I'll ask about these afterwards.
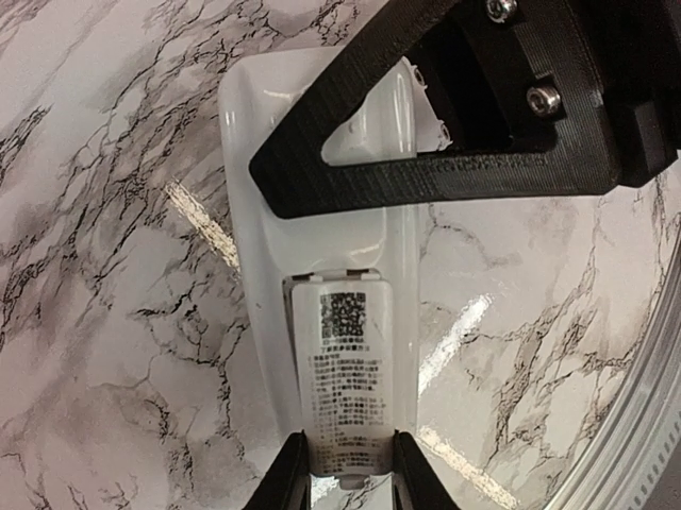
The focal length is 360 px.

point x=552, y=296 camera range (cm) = 18.4
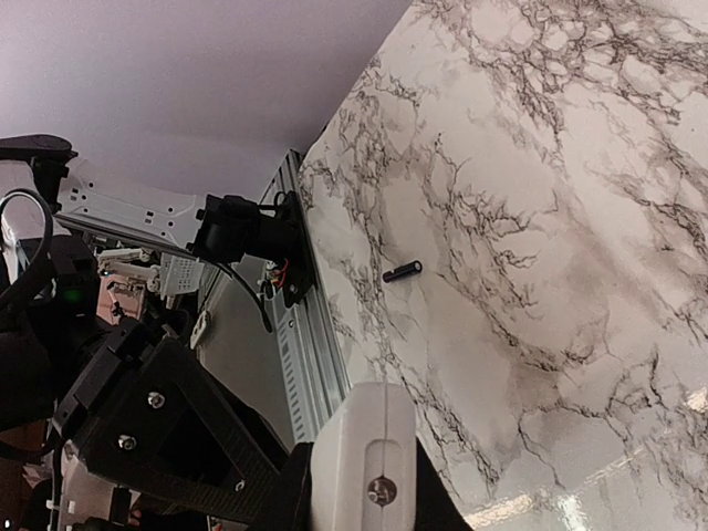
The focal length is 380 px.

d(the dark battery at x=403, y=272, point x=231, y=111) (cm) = 44.9
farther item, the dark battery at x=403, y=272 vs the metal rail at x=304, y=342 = metal rail
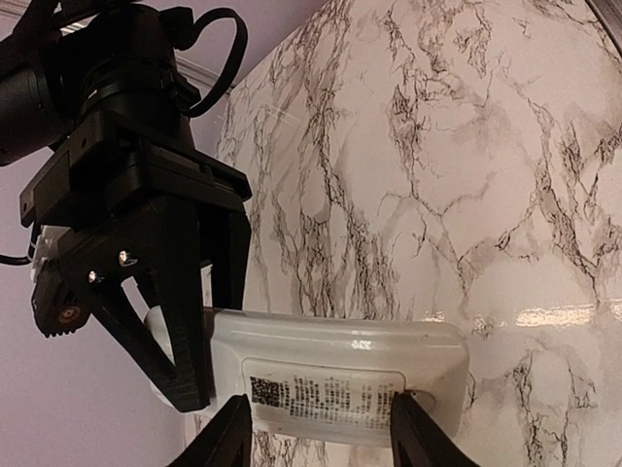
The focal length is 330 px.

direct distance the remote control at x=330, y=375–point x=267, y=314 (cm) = 3.4
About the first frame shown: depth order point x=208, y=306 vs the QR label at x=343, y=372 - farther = point x=208, y=306
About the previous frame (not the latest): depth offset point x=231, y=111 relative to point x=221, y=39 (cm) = 9.5
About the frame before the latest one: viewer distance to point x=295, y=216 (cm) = 56.5
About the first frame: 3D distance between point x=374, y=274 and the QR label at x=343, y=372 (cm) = 2.5
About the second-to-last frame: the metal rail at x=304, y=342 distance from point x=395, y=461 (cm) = 41.2
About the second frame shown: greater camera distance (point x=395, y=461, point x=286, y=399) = point x=286, y=399
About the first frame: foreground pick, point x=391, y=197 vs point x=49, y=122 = point x=391, y=197
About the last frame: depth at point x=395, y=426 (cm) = 8.6
